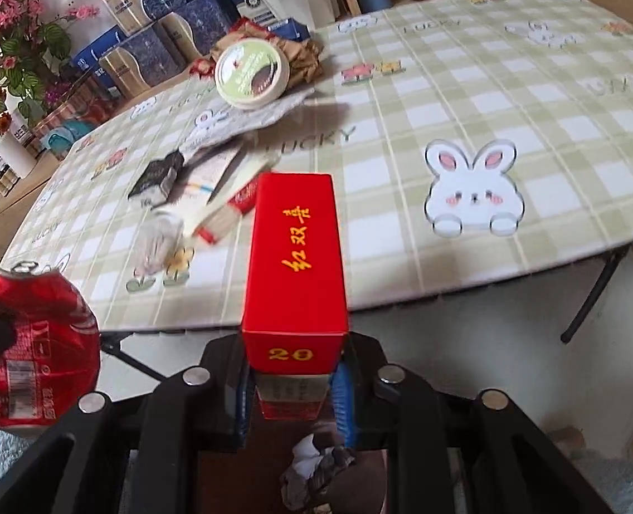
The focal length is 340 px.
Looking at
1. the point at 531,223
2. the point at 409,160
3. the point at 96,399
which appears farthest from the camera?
the point at 409,160

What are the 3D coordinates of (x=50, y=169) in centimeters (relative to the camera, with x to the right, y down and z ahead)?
(-84.4, -26.2, 82.8)

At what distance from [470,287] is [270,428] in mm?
420

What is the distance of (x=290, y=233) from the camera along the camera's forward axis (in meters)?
0.093

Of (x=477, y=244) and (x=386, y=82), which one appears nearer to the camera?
(x=477, y=244)

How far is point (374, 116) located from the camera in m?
0.305

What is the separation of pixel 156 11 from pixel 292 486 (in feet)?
3.570

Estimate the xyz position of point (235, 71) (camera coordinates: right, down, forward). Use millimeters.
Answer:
(-90, -210, 340)

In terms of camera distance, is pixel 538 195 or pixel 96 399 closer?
pixel 96 399

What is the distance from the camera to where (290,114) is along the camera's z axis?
35.8 centimetres

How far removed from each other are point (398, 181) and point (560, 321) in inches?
22.50

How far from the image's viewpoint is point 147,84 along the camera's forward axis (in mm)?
797

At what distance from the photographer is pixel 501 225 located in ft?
0.642

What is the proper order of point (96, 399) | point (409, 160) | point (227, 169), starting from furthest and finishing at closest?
1. point (227, 169)
2. point (409, 160)
3. point (96, 399)

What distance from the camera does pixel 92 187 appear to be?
0.457 m

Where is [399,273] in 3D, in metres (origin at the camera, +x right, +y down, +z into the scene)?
(0.050, 0.010, 0.205)

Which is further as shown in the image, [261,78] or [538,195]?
[261,78]

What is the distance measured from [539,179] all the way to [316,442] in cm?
47.6

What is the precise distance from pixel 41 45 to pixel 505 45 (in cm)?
129.1

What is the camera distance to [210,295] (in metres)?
0.243

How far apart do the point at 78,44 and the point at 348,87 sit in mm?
1127

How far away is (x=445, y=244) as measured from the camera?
20.4 centimetres

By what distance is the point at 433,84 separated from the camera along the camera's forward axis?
1.002 feet
